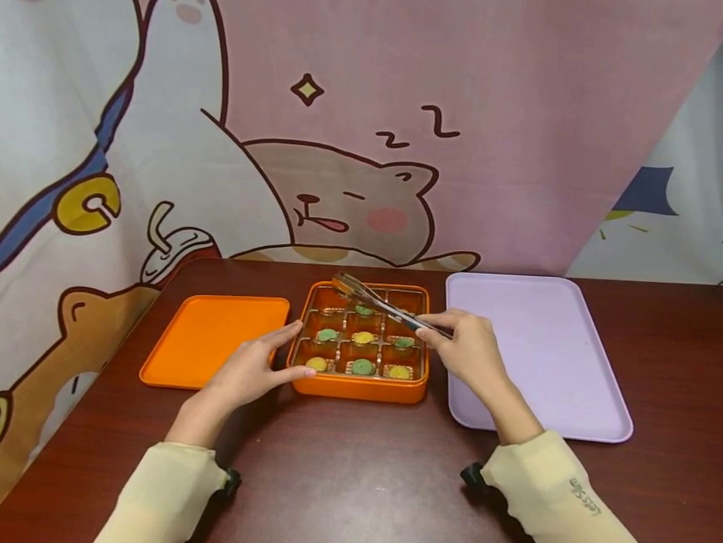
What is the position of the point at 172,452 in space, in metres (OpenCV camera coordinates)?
(-0.181, 0.192, 0.368)

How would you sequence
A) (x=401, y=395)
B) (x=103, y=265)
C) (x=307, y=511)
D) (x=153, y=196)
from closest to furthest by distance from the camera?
(x=307, y=511), (x=401, y=395), (x=103, y=265), (x=153, y=196)

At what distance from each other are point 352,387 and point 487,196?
1.151 feet

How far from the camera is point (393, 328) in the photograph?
0.604m

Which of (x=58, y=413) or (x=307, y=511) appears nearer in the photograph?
(x=307, y=511)

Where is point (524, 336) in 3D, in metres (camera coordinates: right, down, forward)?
(0.250, 0.110, 0.593)

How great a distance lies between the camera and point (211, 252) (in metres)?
0.768

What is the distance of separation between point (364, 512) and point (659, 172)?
1.887 feet

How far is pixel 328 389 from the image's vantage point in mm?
509

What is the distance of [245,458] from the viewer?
45.7 centimetres

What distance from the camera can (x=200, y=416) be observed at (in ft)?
1.305

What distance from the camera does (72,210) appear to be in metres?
0.492

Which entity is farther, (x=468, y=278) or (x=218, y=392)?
(x=468, y=278)

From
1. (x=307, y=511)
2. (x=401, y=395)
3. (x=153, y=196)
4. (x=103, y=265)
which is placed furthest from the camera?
(x=153, y=196)

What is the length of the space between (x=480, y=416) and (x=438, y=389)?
2.71 inches

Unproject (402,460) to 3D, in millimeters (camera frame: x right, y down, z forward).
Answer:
(48, 247, 453)

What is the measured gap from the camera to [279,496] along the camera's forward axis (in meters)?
0.425

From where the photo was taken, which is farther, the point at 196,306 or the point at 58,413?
the point at 196,306

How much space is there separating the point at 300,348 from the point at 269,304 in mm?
143

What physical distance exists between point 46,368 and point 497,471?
21.56 inches

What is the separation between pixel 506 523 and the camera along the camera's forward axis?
1.325 feet

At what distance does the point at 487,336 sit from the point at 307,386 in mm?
252

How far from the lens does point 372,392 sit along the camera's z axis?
19.20 inches
